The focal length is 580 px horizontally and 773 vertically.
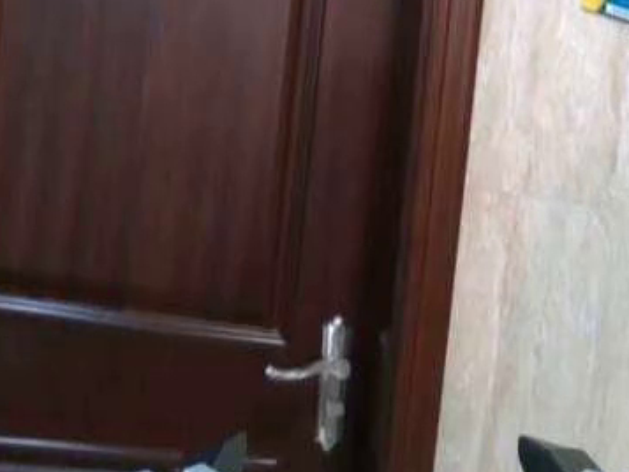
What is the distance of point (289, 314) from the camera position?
807 millimetres

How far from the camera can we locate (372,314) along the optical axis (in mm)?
803

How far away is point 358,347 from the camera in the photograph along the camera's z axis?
2.674 ft

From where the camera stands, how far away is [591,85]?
2.554ft

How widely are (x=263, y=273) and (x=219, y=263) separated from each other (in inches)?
2.38

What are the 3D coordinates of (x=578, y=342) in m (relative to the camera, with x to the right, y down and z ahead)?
(0.374, 0.112, 0.780)

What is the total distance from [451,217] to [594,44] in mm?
286

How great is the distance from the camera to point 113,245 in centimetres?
76.7

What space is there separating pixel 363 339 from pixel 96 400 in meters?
0.36

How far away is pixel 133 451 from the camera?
77.3cm

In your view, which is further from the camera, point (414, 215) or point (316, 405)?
point (316, 405)

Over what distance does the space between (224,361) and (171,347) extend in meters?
0.07

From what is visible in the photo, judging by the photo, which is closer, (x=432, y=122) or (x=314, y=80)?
(x=432, y=122)

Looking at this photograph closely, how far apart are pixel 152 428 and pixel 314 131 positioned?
0.37 meters

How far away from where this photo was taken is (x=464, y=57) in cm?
72.8

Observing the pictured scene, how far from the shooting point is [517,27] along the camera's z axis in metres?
0.76

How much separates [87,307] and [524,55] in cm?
62.9

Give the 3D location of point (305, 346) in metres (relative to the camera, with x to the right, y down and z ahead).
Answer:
(-0.010, 0.115, 0.811)

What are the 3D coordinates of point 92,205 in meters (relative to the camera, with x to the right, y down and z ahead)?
(-0.284, -0.030, 0.762)

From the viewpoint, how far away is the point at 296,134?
0.80 m
